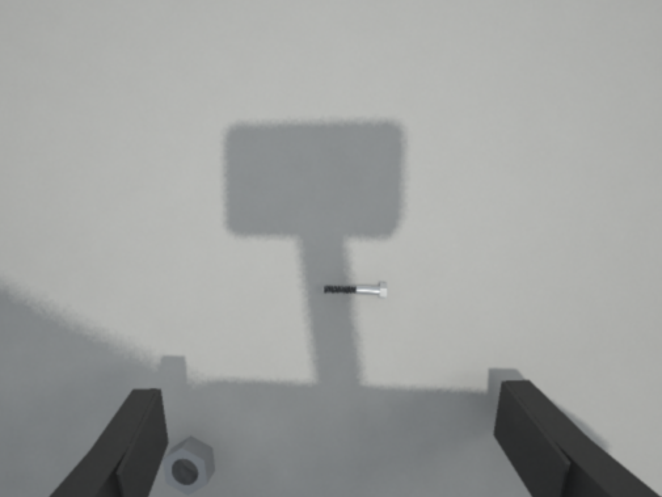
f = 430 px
The arm brings its fingertips to the nut @ (185, 475) by translating the gripper 5 cm left, 4 cm down and 2 cm forward.
The left/right displacement of the bolt @ (359, 290) relative to the tool tip is 1 cm right.
Looking down the gripper's axis, the fingertips are behind the bolt @ (359, 290) by 2 cm.
In the gripper's frame, the bolt @ (359, 290) sits relative to its pointing line, up or down, at 3 cm up.
Aligning the TCP with the spot at pixel (5, 403) requires a shift to the left.
